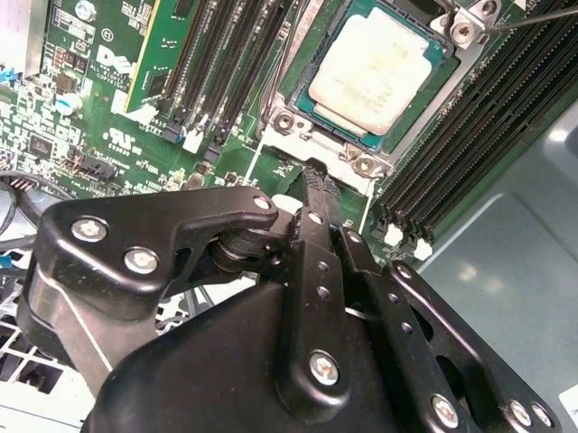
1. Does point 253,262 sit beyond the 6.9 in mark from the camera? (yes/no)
no
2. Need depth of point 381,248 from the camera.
Looks like 8.6 in.
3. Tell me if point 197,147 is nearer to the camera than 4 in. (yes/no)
no
